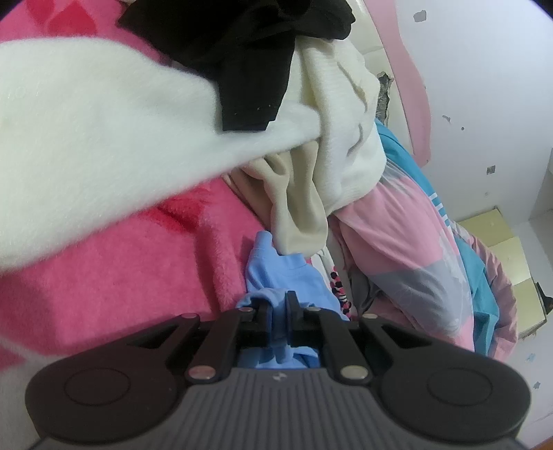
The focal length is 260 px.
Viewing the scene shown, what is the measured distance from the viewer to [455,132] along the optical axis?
1195 millimetres

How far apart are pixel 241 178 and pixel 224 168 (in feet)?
0.085

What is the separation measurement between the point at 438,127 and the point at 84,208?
5.202 feet

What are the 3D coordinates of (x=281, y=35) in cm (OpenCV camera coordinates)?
(-0.1, -16.0, 16.1)

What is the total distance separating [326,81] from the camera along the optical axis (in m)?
0.215

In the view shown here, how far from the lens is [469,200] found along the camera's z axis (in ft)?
5.212

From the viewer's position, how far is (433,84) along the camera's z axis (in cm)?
99.4

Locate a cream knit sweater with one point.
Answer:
(339,138)

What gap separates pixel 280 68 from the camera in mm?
172

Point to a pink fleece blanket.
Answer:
(121, 277)

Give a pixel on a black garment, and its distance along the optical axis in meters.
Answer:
[249,51], 0.152 meters

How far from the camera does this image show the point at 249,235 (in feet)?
0.637

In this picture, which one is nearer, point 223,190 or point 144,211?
point 144,211

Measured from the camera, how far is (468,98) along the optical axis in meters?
1.022

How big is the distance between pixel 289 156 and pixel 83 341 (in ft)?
0.697

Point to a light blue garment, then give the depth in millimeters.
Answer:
[276, 273], 183 millimeters

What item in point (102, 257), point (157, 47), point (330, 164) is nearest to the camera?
point (102, 257)

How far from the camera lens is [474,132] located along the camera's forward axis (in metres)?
1.177

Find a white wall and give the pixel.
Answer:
(483, 69)

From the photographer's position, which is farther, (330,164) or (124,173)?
(330,164)

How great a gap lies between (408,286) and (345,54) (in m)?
0.342

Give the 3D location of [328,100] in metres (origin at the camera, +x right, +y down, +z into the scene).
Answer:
(0.045, -0.128, 0.221)
